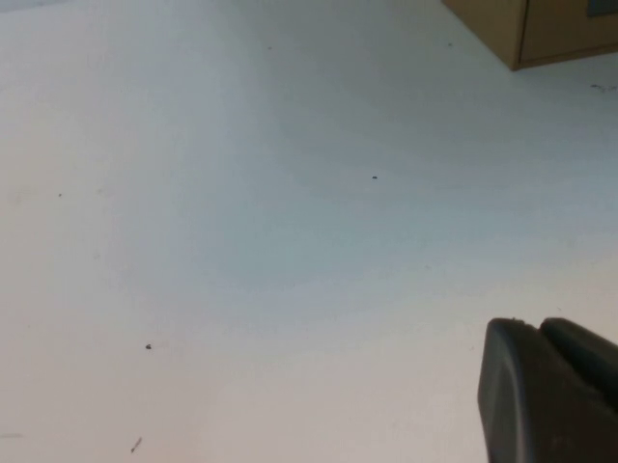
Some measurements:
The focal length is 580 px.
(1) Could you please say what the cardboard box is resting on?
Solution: The cardboard box is resting on a pale, speckled flat surface.
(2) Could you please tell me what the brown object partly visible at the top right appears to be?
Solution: A cardboard box
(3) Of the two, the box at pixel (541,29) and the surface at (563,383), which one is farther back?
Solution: The box at pixel (541,29) is deeper.
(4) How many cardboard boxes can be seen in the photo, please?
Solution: One
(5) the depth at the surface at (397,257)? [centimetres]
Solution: Looks like 28.3 centimeters.
